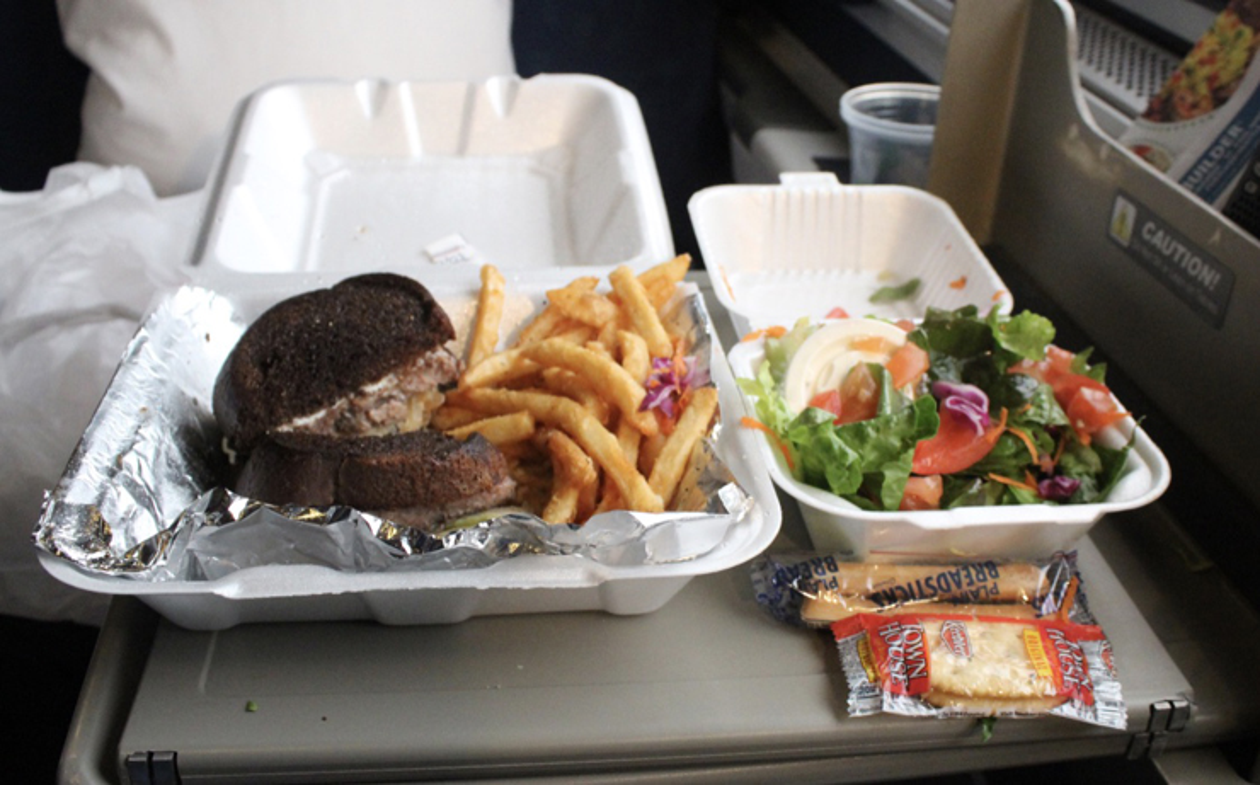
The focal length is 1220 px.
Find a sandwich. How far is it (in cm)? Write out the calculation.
Position in the image: (353, 406)
Edges: (240, 338), (509, 501)
Size in the image = sqrt((509 - 240)^2 + (501 - 338)^2) = 315 px
True size: about 11.0 cm
Depth = focal length * true size / size in the image = 1220 * 11.0 / 315 = 42.6 cm
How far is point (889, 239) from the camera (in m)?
0.58
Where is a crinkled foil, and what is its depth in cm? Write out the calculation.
Position in the image: (223, 532)
Edges: (70, 465), (744, 516)
Size in the image = sqrt((744 - 70)^2 + (516 - 465)^2) = 676 px
True size: about 20.7 cm
Depth = focal length * true size / size in the image = 1220 * 20.7 / 676 = 37.4 cm
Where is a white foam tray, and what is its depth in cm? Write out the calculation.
Position in the image: (474, 583)
Edges: (45, 567), (765, 470)
Size in the image = sqrt((765 - 45)^2 + (567 - 470)^2) = 727 px
True size: about 22.8 cm
Depth = focal length * true size / size in the image = 1220 * 22.8 / 727 = 38.3 cm
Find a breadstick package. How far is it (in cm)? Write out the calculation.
Position in the image: (916, 586)
Edges: (753, 583), (1083, 593)
Size in the image = sqrt((1083 - 753)^2 + (593 - 583)^2) = 330 px
True size: about 10.8 cm
Depth = focal length * true size / size in the image = 1220 * 10.8 / 330 = 39.9 cm
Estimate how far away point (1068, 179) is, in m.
0.52
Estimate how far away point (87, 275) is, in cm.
60.1
